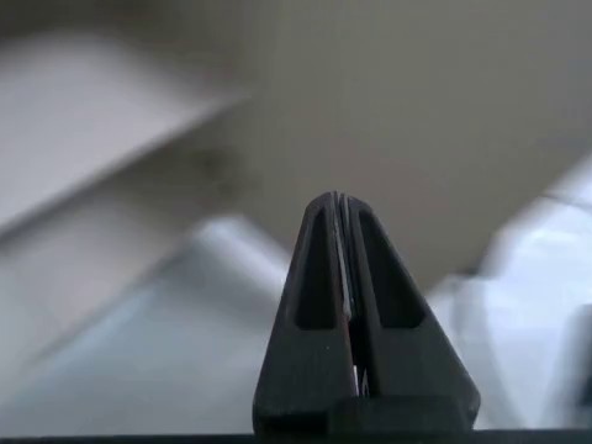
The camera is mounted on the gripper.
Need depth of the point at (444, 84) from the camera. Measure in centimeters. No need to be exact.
about 42 cm
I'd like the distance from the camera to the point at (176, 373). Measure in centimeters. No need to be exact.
about 71 cm
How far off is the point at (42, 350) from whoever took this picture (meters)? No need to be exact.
about 0.56 m
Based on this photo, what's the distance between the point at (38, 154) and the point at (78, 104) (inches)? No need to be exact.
about 3 in
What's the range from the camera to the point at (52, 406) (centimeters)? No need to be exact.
about 63 cm
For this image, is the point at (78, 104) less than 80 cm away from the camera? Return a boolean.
true
